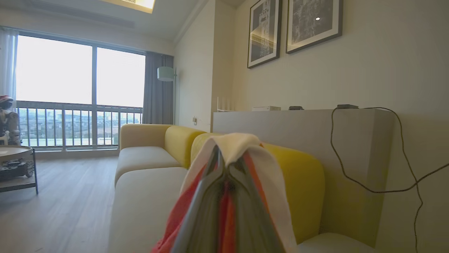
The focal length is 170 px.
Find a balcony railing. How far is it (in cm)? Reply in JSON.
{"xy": [63, 125], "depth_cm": 269.4}
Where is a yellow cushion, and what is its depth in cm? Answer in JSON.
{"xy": [181, 135], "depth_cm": 184.5}
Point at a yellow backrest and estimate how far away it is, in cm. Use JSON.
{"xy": [301, 167], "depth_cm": 73.0}
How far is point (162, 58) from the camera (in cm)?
337.7
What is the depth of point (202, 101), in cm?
218.3
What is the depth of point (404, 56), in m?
0.771
